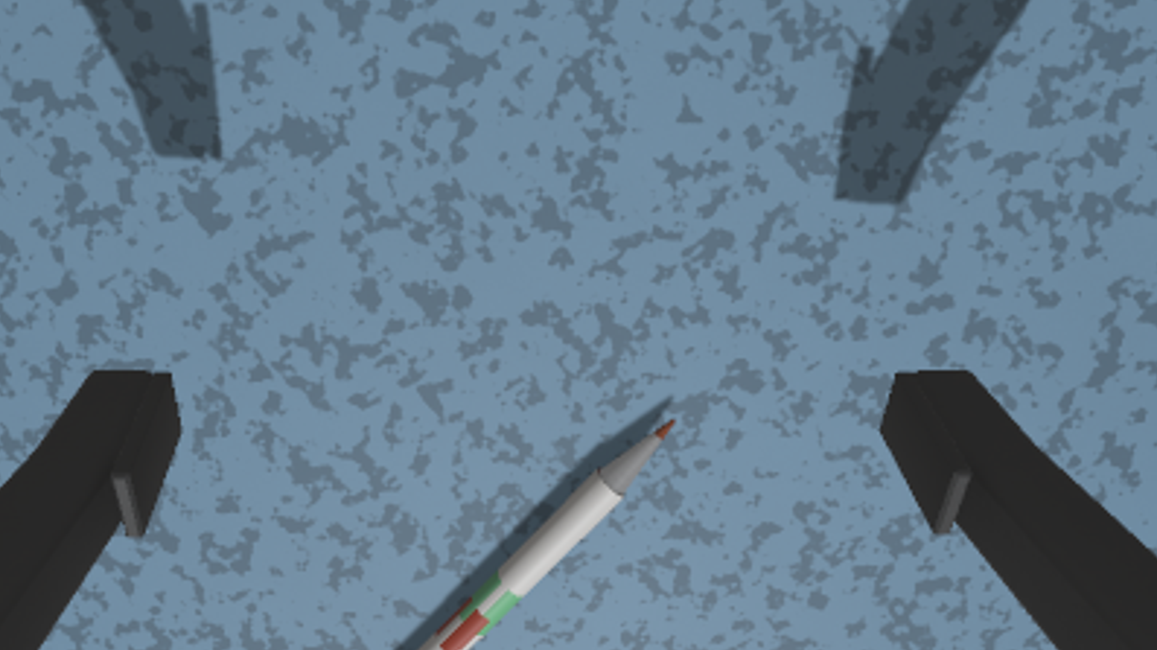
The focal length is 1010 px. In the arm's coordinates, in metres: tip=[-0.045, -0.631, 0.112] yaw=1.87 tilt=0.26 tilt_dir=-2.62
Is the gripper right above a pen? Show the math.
Pen: pixel (456, 636)
Going straight down, the gripper lands at: (534, 317)
Offset right in the image ≈ -0.014 m
Offset up in the image ≈ -0.065 m
Image right, in the arm's axes = (cos(yaw), sin(yaw)) = (cos(1.87), sin(1.87)) = (-0.295, 0.956)
Image up, in the arm's axes = (-sin(yaw), cos(yaw)) = (-0.956, -0.295)
Move = offset right × image right + offset up × image up = -0.014 × (-0.295, 0.956) + (-0.065) × (-0.956, -0.295) = (0.066, 0.006) m
New position = tip + move = (-0.045, -0.631) + (0.066, 0.006) = (0.021, -0.625) m
Distance to move = √(0.066² + 0.006²) = 0.066 m
Lined up (within 0.02 m)? 0.066 ≥ 0.02, so no
